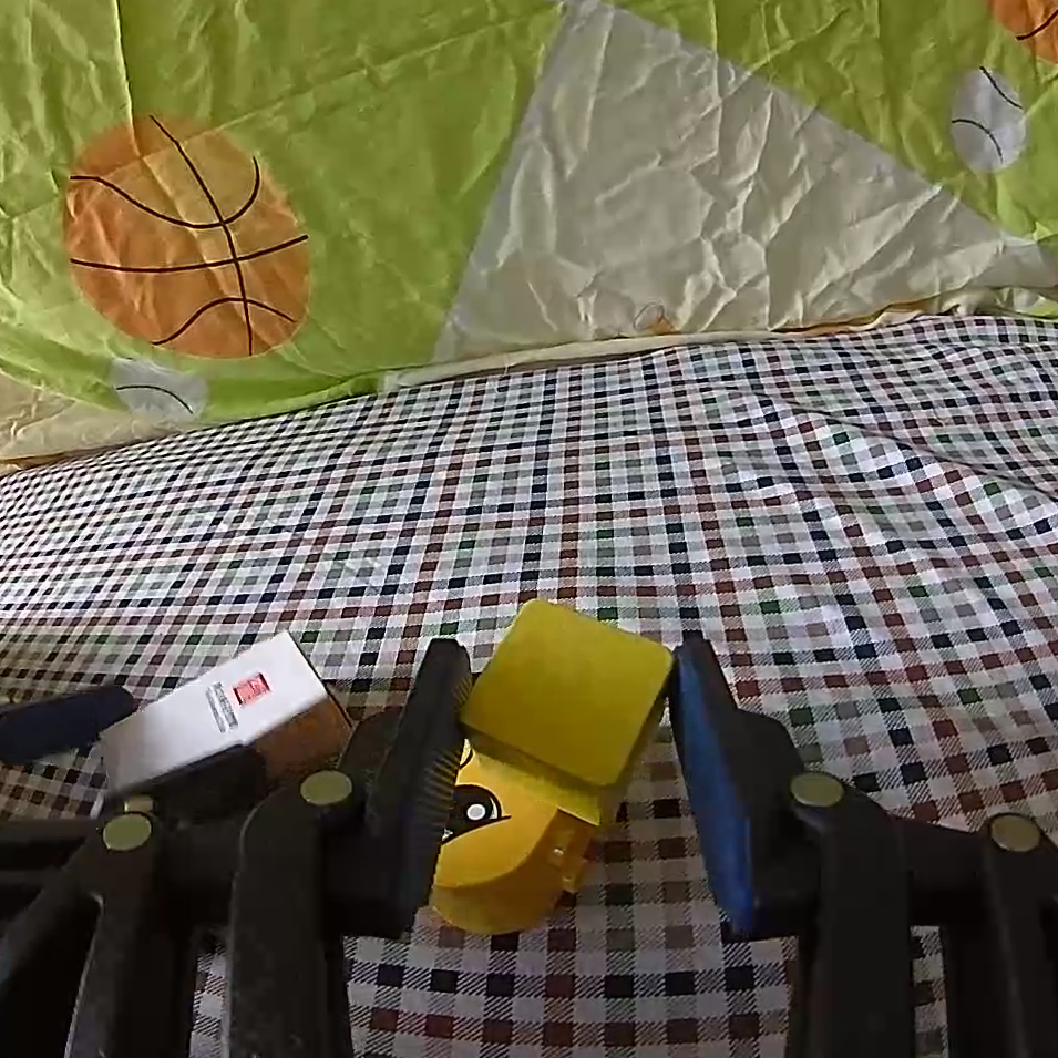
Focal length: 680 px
How wide is the yellow block @ x=566, y=701 from the gripper's point of view? No need to be exact. Write numbers in words.
=> One inch
need distance the yellow block @ x=566, y=701 to the small white box @ x=265, y=687
No need to be exact. Write numbers in words.
=> Five inches
which one closer to camera, the small white box or the yellow block @ x=566, y=701?
=> The yellow block
